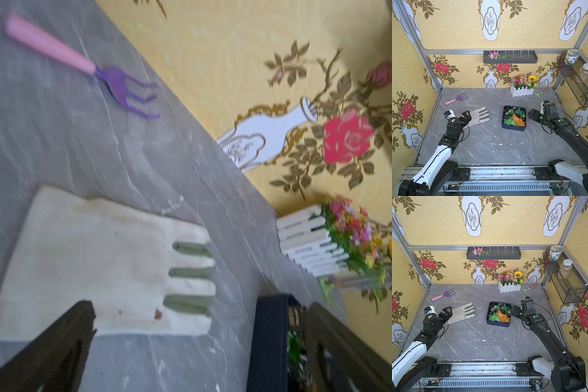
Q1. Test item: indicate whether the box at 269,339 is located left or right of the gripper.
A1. Right

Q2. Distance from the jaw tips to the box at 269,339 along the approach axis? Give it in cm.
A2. 15.0 cm

